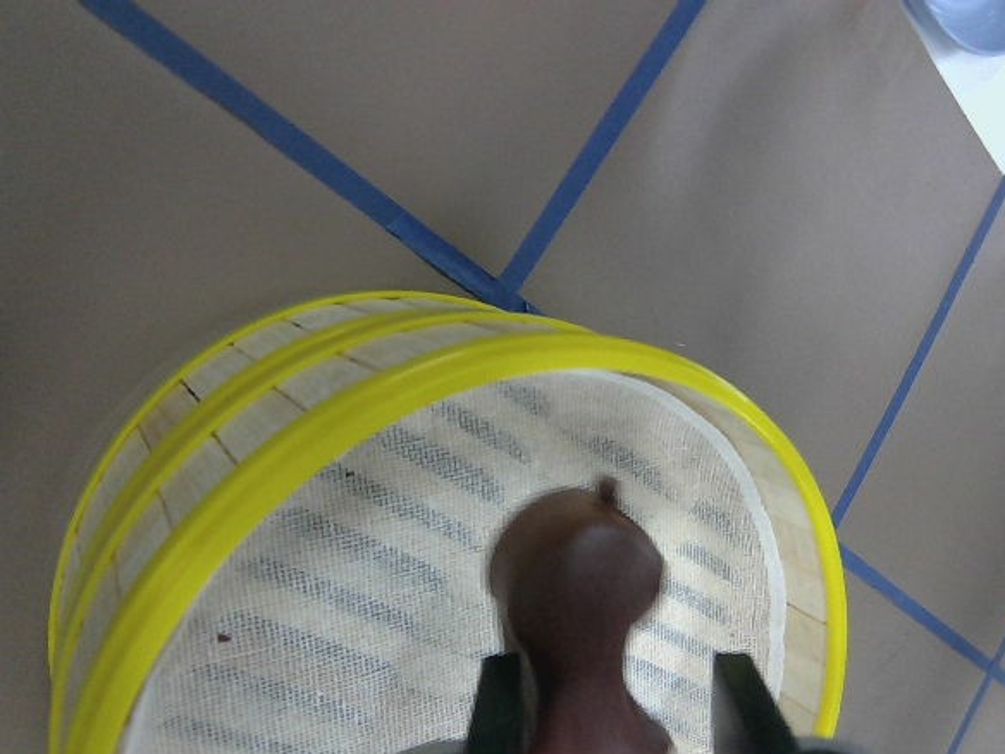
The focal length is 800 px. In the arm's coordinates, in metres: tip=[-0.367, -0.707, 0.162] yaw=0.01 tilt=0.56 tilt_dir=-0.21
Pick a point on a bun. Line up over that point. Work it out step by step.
Bun: pixel (575, 618)
Going straight down, the gripper lands at: (614, 699)
Gap right in the image: about -0.007 m
Gap up in the image: about 0.019 m
Image right, in the arm's axes = (cos(yaw), sin(yaw)) = (cos(0.01), sin(0.01)) = (1.000, 0.010)
Image up, in the arm's axes = (-sin(yaw), cos(yaw)) = (-0.010, 1.000)
Move = gap right * image right + gap up * image up = -0.007 * (1.000, 0.010) + 0.019 * (-0.010, 1.000) = (-0.007, 0.019) m
Goal = tip + move = (-0.367, -0.707) + (-0.007, 0.019) = (-0.374, -0.688) m
Length of the move = sqrt((-0.007)^2 + 0.019^2) = 0.02025 m
Lined up before the move (within 0.02 m)? 0.02025 >= 0.02, so no
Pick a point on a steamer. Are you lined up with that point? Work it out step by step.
Steamer: pixel (431, 369)
Going straight down, the gripper lands at: (614, 699)
Gap right in the image: about -0.019 m
Gap up in the image: about 0.064 m
Image right, in the arm's axes = (cos(yaw), sin(yaw)) = (cos(0.01), sin(0.01)) = (1.000, 0.010)
Image up, in the arm's axes = (-sin(yaw), cos(yaw)) = (-0.010, 1.000)
Move = gap right * image right + gap up * image up = -0.019 * (1.000, 0.010) + 0.064 * (-0.010, 1.000) = (-0.020, 0.064) m
Goal = tip + move = (-0.367, -0.707) + (-0.020, 0.064) = (-0.387, -0.643) m
Length of the move = sqrt((-0.020)^2 + 0.064^2) = 0.067 m
Lined up (within 0.02 m)? 0.067 >= 0.02, so no
